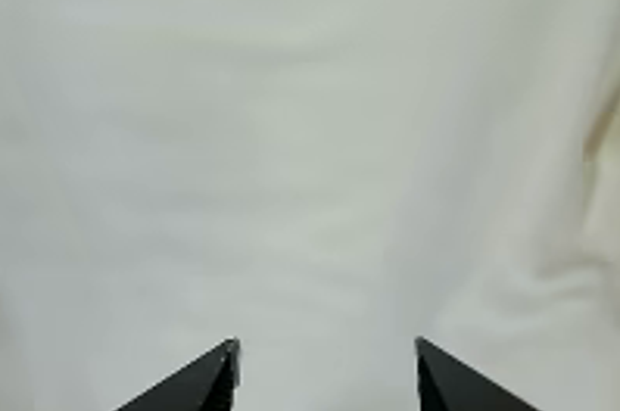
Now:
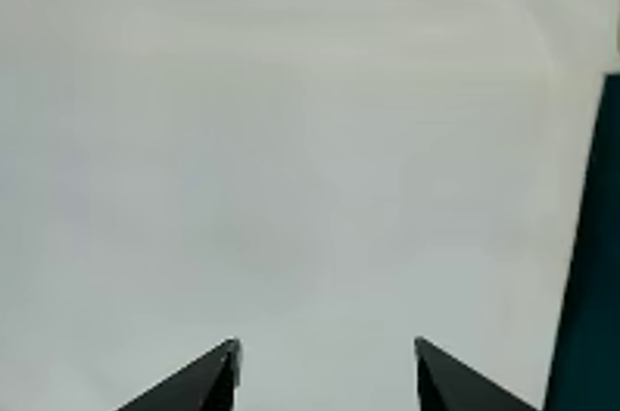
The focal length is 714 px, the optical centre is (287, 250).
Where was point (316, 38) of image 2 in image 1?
[358, 188]
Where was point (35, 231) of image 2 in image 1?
[83, 340]
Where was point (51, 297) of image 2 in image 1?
[92, 401]
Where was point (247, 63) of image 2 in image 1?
[295, 205]
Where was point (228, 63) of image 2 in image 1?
[278, 204]
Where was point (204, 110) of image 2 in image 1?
[252, 242]
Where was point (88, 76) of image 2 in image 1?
[147, 205]
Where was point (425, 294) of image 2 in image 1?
out of view
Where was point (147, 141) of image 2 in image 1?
[198, 266]
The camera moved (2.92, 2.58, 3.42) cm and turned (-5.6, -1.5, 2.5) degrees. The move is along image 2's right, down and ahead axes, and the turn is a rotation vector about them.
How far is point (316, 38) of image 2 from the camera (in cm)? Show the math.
In image 1: (358, 188)
Lens distortion: small
Without the rotation = (358, 188) rotated by (5.6, 1.5, -2.5) degrees = (374, 113)
Parallax in y = 113 − 38 = 75 px
Pixels from centre = 113 − 250 = -137 px
Depth = (focal length × move down − pixels from centre × move ahead) / parallax = (714 × 2.58 − (-137) × 3.42) / 75 = (1842.12 − (-468.54)) / 75 = 2310.66 / 75 = 30.8 cm
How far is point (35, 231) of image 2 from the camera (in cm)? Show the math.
In image 1: (83, 340)
Lens distortion: small
Without the rotation = (83, 340) rotated by (5.6, 1.5, -2.5) degrees = (107, 278)
Parallax in x = 107 − 35 = 72 px
Pixels from centre = 107 − 287 = -180 px
Depth = (focal length × move right − pixels from centre × move ahead) / parallax = (714 × 2.92 − (-180) × 3.42) / 72 = (2084.88 − (-615.6)) / 72 = 2700.48 / 72 = 37.5 cm
